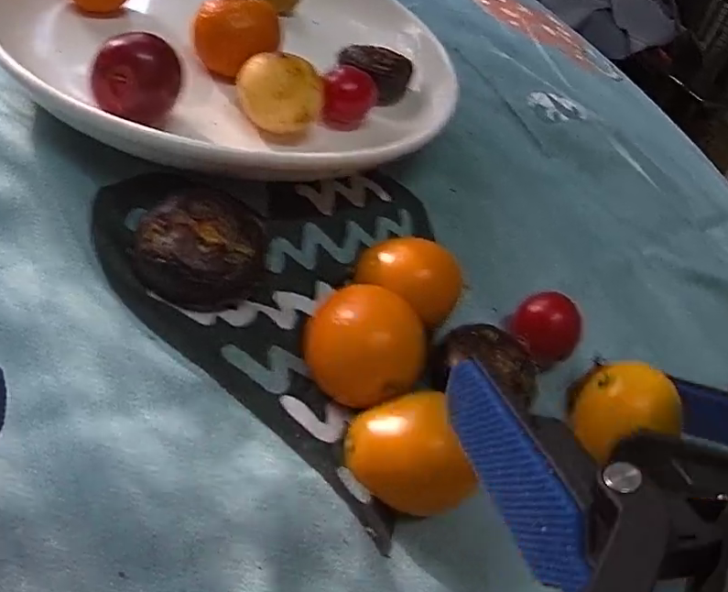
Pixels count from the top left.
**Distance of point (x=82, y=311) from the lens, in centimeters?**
~16.7 centimeters

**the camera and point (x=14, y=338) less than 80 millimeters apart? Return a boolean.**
False

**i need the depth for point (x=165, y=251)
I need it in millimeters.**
~172 millimeters

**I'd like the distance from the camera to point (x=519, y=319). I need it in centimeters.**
~22.1 centimeters

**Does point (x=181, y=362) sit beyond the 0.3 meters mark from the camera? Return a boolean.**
False

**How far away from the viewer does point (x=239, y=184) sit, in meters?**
~0.225 meters

